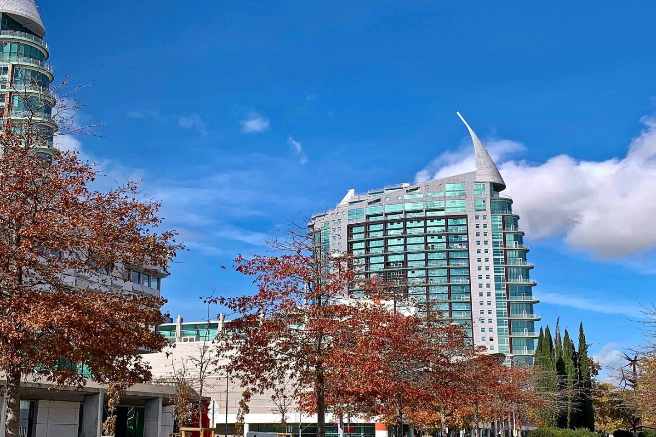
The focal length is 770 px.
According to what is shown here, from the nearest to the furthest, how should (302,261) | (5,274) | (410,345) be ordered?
(5,274) → (302,261) → (410,345)

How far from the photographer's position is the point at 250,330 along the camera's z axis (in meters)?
22.3

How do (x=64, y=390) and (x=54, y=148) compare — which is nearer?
(x=54, y=148)

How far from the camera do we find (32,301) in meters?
15.5

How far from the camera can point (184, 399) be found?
141 feet

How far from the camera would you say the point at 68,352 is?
1653 centimetres

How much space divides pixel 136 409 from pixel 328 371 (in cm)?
3496

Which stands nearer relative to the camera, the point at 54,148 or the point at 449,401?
the point at 54,148

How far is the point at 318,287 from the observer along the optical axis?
74.7 feet

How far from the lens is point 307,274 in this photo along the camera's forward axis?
22.7m

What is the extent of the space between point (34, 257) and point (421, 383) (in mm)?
17489

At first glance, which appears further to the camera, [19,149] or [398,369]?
[398,369]

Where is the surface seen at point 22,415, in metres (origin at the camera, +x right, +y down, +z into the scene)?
(-17.16, 11.07, 42.03)

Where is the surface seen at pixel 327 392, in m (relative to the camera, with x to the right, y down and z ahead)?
(-0.02, 5.40, 23.49)

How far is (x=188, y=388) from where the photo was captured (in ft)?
156

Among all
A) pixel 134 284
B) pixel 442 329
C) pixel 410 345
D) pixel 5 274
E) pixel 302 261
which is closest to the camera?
pixel 5 274

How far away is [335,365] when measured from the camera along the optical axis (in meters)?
21.5

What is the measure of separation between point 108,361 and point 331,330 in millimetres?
6867

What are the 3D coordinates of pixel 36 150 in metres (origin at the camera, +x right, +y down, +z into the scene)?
(-6.88, -1.59, 17.95)

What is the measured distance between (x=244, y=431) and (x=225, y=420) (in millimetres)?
8792

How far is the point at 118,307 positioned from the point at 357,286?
33.4 ft

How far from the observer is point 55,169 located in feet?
56.7

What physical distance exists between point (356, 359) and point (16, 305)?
9863 mm
